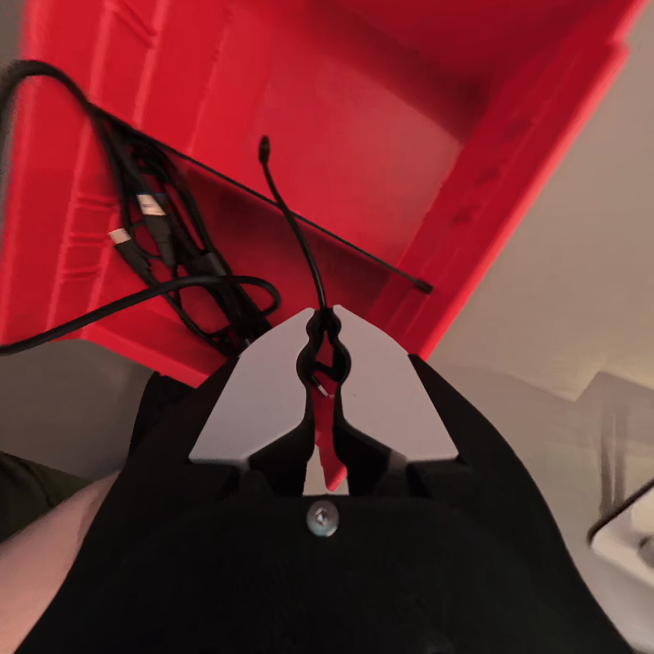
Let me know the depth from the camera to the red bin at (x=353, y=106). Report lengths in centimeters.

19.5cm

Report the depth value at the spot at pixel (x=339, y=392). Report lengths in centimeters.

8.2cm

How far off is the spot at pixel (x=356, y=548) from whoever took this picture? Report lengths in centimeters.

4.6cm

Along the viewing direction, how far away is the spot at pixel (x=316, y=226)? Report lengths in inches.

6.7in

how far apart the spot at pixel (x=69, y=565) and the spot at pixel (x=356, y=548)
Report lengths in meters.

0.297m

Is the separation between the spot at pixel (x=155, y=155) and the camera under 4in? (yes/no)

no

